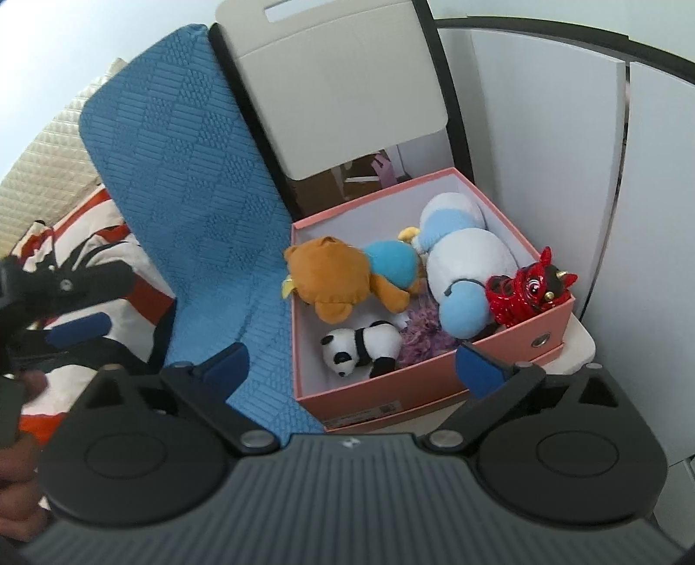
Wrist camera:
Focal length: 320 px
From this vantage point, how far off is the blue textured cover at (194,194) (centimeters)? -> 54 centimeters
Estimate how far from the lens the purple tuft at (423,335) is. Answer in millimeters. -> 397 millimeters
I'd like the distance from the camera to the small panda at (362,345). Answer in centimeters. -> 41 centimeters
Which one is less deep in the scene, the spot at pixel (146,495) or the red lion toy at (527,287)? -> the spot at pixel (146,495)
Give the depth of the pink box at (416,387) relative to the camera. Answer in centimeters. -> 31 centimeters
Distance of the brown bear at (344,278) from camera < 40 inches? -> yes
